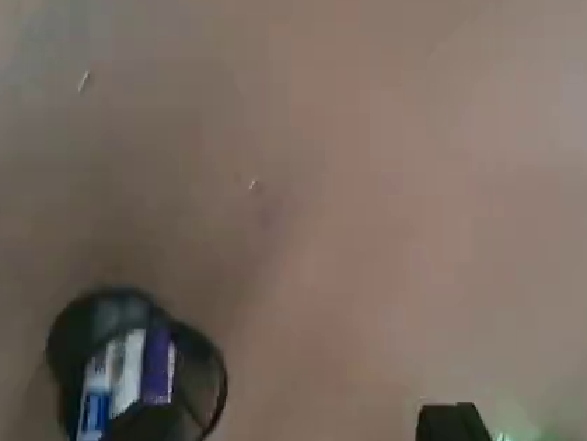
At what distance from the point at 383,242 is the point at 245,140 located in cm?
16.0

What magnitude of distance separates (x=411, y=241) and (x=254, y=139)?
0.183m

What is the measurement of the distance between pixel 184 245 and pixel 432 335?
0.273 metres

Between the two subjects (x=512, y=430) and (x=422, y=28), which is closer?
(x=422, y=28)

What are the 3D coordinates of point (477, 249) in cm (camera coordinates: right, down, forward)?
(18.9, 3.0, 54.4)

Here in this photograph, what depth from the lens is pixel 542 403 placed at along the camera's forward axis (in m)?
0.645

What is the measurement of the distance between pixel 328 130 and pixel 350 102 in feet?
0.103

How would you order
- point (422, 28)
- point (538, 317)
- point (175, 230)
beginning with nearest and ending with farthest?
point (175, 230), point (422, 28), point (538, 317)

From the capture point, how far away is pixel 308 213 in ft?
1.463

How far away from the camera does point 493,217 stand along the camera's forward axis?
55.0 centimetres

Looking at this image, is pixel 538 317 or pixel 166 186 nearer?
pixel 166 186

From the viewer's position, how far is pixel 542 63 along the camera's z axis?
1.800 ft

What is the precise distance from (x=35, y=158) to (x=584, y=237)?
0.589m

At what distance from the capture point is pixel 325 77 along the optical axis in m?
0.434

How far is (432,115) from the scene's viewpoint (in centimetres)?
49.1

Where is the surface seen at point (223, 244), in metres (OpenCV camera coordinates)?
(-0.052, 0.018, 0.416)

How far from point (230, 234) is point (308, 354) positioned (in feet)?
0.436

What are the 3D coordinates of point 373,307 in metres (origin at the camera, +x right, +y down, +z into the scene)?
(0.074, 0.080, 0.494)

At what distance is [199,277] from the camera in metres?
0.411

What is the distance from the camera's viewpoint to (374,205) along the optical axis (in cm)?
47.5

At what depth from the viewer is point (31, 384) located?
370 mm

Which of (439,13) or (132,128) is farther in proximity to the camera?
(439,13)

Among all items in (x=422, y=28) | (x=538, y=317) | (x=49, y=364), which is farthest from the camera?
(x=538, y=317)
